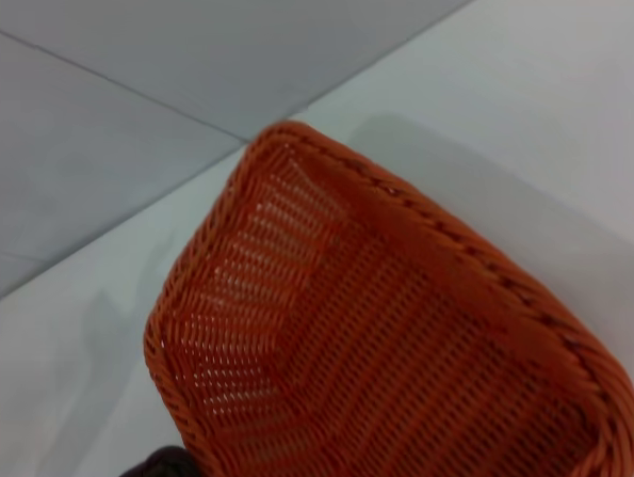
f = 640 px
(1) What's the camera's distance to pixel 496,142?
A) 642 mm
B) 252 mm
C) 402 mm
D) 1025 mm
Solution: C
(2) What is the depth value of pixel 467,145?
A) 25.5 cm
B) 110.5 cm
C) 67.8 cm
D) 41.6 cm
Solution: D
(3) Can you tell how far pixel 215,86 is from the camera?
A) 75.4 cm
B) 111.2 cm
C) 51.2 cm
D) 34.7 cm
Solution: C
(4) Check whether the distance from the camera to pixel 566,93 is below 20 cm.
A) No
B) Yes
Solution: A
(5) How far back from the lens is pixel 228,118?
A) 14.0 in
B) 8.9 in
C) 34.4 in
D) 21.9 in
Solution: D
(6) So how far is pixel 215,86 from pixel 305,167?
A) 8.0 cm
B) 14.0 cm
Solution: B
